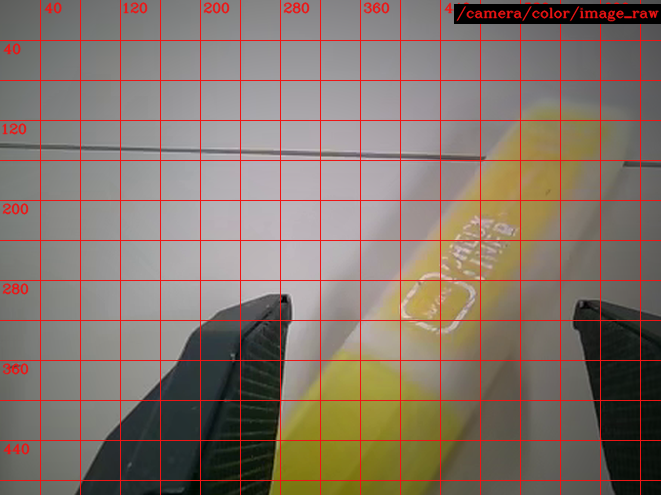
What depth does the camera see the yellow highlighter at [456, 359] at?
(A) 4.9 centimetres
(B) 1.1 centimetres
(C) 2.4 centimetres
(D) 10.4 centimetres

D

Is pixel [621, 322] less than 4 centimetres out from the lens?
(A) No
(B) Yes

A

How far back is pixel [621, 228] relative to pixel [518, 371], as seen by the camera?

2.1 centimetres

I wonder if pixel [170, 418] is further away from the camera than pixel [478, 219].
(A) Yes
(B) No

B

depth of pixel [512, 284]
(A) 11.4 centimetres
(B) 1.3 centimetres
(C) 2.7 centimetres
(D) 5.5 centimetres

A

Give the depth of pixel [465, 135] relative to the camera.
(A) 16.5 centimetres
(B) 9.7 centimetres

A

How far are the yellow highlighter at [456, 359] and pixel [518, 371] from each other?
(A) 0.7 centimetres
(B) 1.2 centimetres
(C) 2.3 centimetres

C

